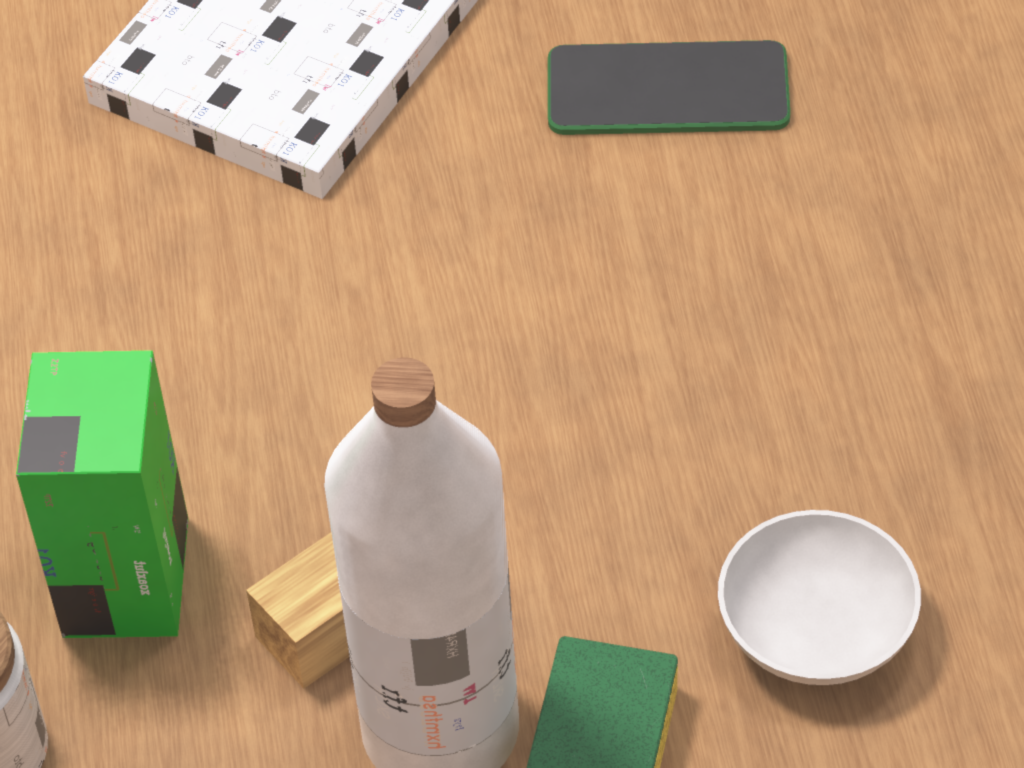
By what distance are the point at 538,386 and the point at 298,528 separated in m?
0.173

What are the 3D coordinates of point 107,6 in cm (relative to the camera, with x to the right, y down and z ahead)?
(-27.1, -25.3, 204.7)

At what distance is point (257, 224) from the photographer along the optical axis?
1924 mm

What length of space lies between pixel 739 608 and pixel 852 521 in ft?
0.267

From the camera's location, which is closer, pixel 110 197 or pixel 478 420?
pixel 478 420

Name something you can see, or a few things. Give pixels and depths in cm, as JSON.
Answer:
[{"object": "box", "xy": [104, 493], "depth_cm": 162.6}, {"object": "bottle", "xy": [424, 579], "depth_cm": 150.3}]

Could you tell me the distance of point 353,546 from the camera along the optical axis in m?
1.500

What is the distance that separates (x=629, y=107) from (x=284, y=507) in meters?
0.369

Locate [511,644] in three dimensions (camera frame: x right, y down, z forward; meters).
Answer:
(0.000, 0.138, 1.616)

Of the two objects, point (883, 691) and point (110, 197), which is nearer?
point (883, 691)

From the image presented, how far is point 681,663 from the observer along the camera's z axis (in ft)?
5.620

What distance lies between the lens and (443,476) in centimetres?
147.3

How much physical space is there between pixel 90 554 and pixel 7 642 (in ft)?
0.270

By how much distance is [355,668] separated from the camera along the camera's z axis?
5.289 feet

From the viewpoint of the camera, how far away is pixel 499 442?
5.946 ft

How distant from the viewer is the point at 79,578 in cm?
169.0

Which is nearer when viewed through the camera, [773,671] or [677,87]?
[773,671]

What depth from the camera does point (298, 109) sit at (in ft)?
6.385
